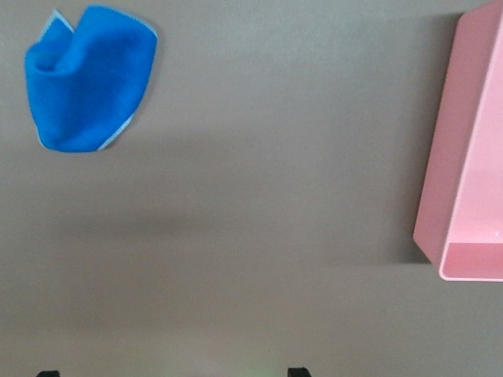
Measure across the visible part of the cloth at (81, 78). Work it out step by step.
Real size ≈ 14.7 cm
Opposite edges: (24, 62), (143, 96)
Size in the image = √((143 - 24)² + (96 - 62)²) = 124 px
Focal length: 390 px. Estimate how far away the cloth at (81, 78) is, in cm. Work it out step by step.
Depth = focal length × real size / size in the image = 390 × 14.7 / 124 = 46.2 cm
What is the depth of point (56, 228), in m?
0.604
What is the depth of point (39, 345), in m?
0.694
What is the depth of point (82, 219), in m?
0.595
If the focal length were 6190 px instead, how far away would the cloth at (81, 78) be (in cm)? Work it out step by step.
Depth = focal length × real size / size in the image = 6190 × 14.7 / 124 = 733.8 cm
